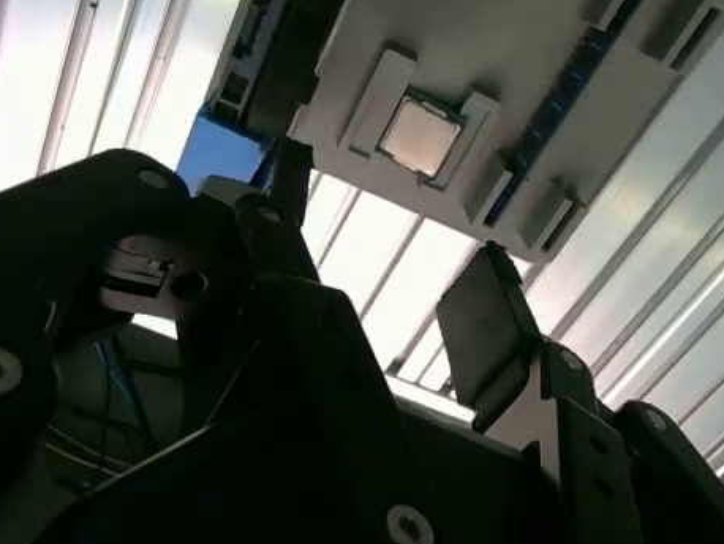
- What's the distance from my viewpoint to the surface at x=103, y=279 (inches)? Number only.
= 3.7
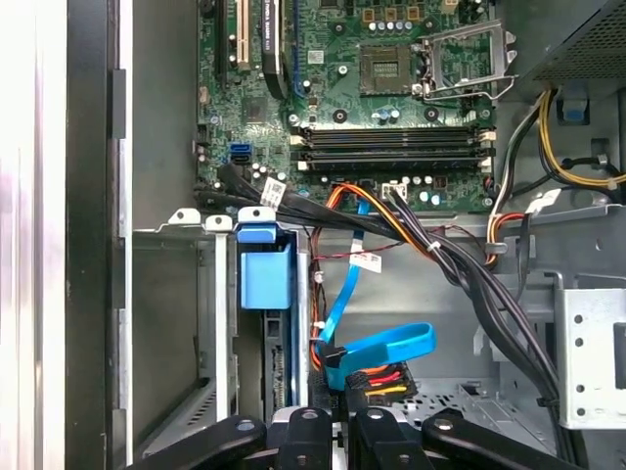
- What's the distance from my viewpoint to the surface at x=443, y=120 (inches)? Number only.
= 12.5
